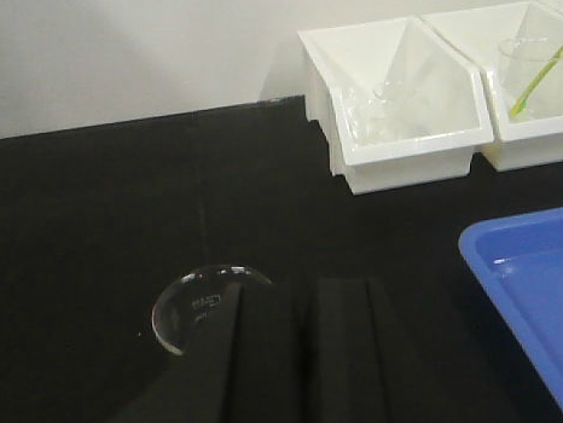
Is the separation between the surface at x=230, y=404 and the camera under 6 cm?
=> no
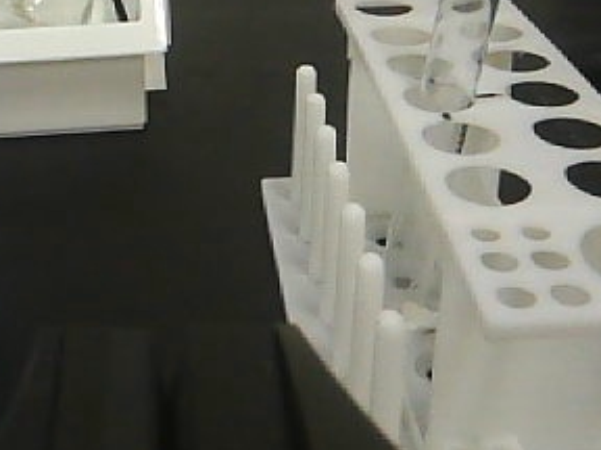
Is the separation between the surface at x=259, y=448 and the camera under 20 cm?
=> yes
